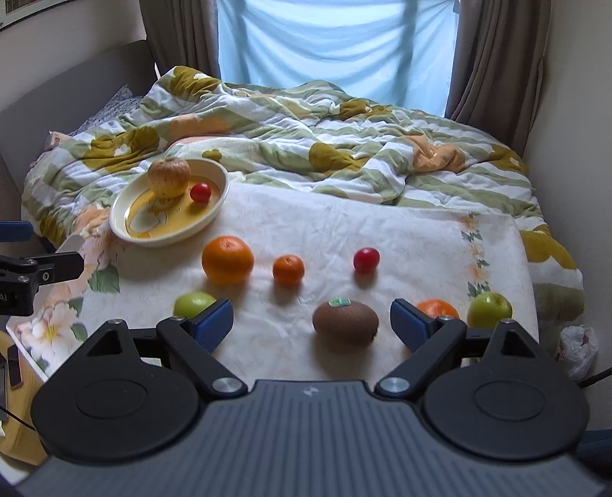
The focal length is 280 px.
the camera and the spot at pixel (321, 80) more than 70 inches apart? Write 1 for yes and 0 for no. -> 0
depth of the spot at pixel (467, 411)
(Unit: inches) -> Roughly 1.7 inches from the viewpoint.
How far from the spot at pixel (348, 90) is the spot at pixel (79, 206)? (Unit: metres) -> The distance is about 1.365 metres.
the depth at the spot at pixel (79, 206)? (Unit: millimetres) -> Looks like 698 millimetres.
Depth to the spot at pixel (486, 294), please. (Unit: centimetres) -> It's roughly 25.4 centimetres from the lens.
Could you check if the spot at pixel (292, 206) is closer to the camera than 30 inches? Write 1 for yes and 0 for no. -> 1
